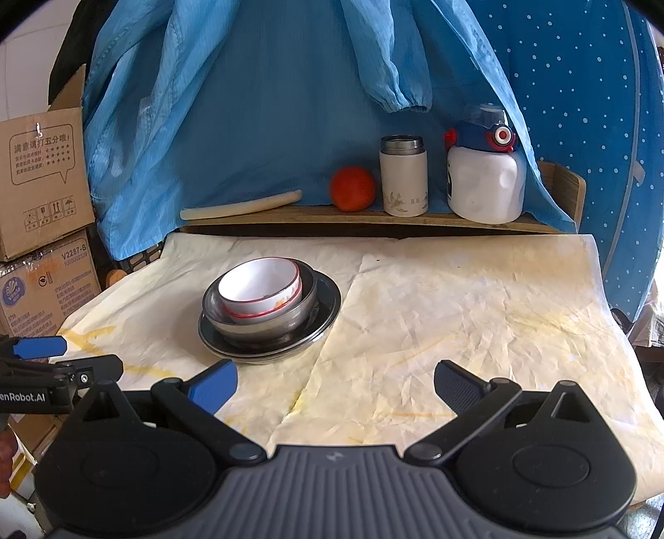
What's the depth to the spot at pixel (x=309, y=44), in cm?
35.7 cm
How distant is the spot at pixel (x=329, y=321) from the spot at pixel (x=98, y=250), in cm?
47.7 cm
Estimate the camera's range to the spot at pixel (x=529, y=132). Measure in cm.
37.8 cm
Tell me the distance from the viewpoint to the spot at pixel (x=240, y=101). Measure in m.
0.440 m
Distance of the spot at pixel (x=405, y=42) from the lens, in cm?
31.3 cm
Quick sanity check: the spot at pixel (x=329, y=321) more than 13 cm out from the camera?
yes
